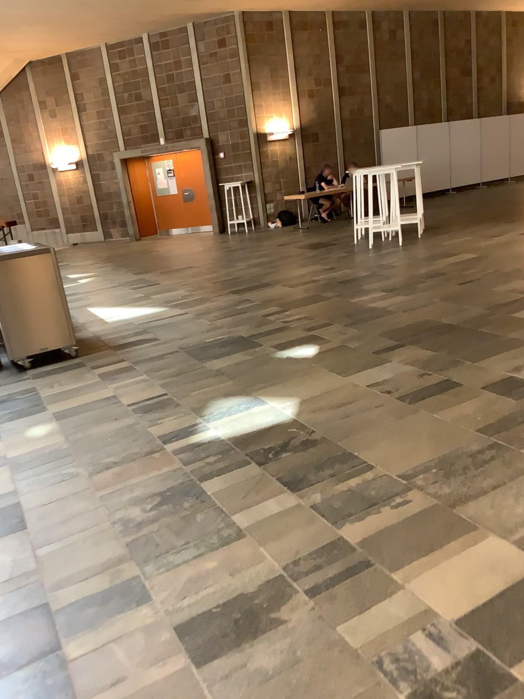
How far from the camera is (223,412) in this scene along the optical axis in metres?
3.65

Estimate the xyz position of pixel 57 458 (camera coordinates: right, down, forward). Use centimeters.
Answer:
(-116, 67, 331)

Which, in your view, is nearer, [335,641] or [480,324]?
[335,641]

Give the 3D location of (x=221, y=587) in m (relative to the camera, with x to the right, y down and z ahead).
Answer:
(-0.15, 0.90, 2.13)

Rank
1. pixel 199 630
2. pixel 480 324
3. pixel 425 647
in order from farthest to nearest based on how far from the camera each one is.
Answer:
pixel 480 324, pixel 199 630, pixel 425 647

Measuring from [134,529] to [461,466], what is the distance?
4.99ft

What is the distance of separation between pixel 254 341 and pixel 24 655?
10.9ft

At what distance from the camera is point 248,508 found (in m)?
2.61

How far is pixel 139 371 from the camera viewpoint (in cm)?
464

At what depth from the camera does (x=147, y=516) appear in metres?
2.63

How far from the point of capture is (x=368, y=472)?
2.77 metres

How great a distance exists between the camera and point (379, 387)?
12.3 feet

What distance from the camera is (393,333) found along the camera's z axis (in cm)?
475

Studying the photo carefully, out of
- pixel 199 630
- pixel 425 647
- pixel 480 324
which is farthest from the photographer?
pixel 480 324

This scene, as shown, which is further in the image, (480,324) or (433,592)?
(480,324)

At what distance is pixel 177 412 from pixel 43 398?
1.23m

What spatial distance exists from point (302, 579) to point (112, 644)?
690 mm

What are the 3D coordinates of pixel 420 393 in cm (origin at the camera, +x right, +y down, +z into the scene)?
(99, 32, 359)

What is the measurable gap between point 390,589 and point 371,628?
0.19 m

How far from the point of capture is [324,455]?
9.76 feet

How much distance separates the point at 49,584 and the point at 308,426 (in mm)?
1618

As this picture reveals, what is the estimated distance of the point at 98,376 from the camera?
4.64 m
